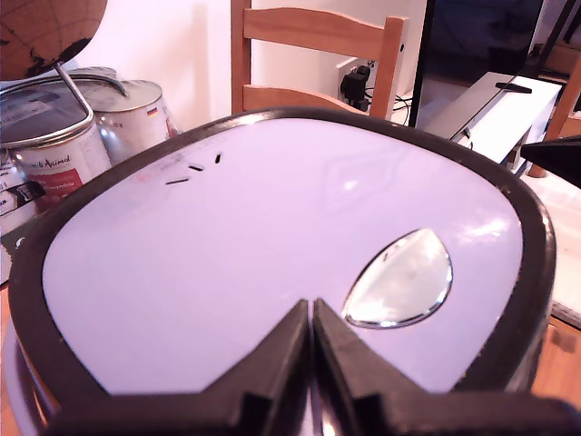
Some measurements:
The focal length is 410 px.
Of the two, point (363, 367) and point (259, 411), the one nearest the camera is point (259, 411).
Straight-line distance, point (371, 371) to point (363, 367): 0.2 cm.
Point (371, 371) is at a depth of 8.6 cm.
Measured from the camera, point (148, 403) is 5.7 cm away.
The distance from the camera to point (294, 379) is 9.6 cm.
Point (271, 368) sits 8.8 cm from the camera.
